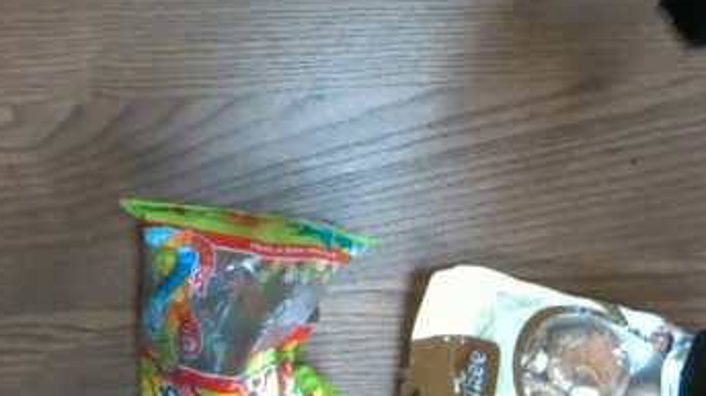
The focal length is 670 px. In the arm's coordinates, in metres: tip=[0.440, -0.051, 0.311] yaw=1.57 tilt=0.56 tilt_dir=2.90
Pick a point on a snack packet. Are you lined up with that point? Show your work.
Snack packet: pixel (241, 269)
Where the gripper would land: (242, 230)
Gap right in the image ≈ -0.001 m
Gap up in the image ≈ -0.021 m
Image right, in the arm's axes = (cos(yaw), sin(yaw)) = (cos(1.57), sin(1.57)) = (0.001, 1.000)
Image up, in the arm's axes = (-sin(yaw), cos(yaw)) = (-1.000, 0.001)
Move = gap right × image right + gap up × image up = -0.001 × (0.001, 1.000) + (-0.021) × (-1.000, 0.001) = (0.021, -0.001) m
Goal = tip + move = (0.440, -0.051) + (0.021, -0.001) = (0.461, -0.052) m
Length of the move = √(0.021² + (-0.001)²) = 0.021 m
Lined up (within 0.02 m)? 0.021 ≥ 0.02, so no
